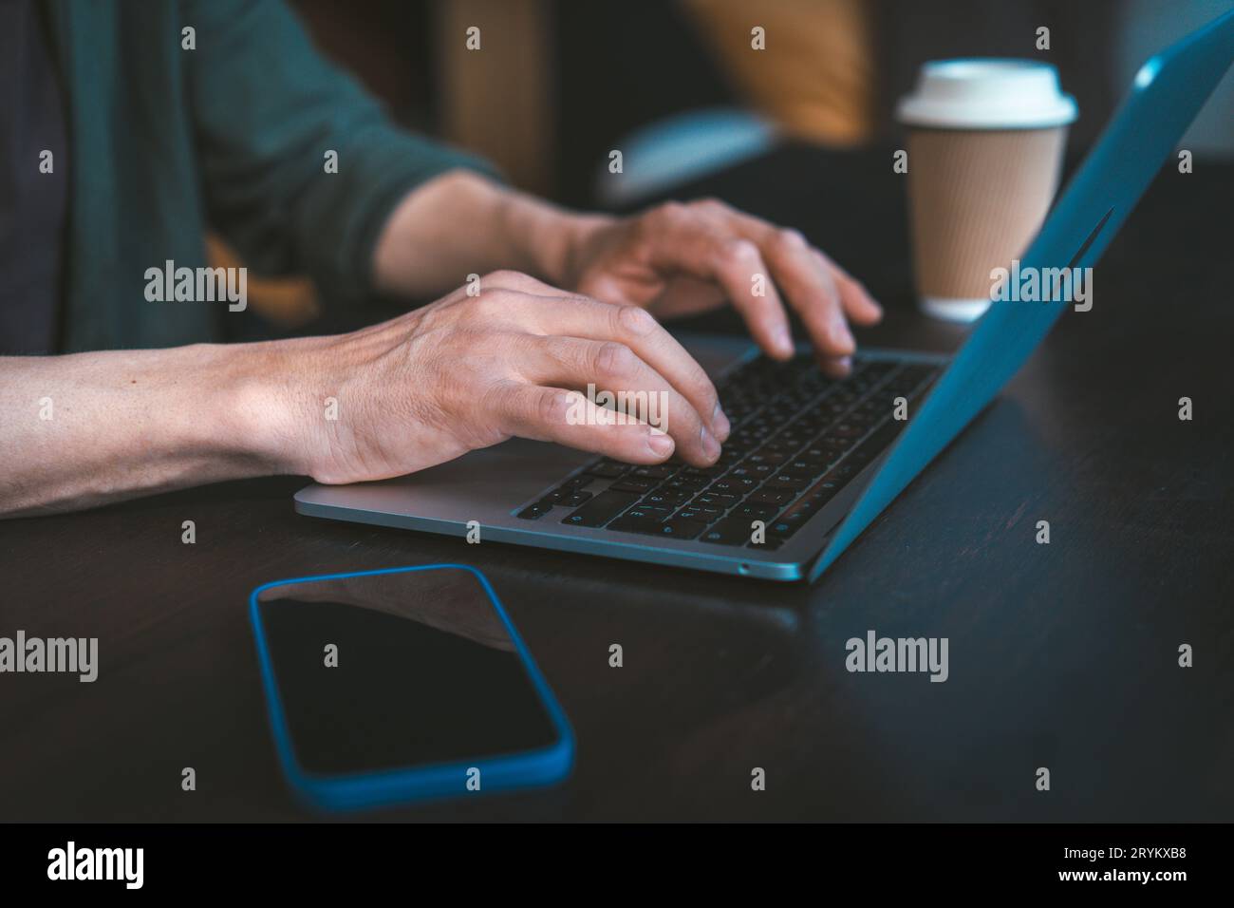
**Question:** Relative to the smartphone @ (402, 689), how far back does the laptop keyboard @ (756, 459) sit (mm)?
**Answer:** 150mm

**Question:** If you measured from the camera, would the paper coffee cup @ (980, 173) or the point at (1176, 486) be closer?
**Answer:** The point at (1176, 486)

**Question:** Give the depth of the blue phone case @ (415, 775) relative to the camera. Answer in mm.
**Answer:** 552mm

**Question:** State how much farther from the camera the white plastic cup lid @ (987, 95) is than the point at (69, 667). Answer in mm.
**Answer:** 295mm

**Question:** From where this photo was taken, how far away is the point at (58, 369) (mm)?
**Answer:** 728mm

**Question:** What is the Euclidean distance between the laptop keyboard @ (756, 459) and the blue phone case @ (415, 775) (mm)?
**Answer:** 228mm

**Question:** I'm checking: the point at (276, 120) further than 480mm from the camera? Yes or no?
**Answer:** Yes

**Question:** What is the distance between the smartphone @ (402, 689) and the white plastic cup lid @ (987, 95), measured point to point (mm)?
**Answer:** 471mm

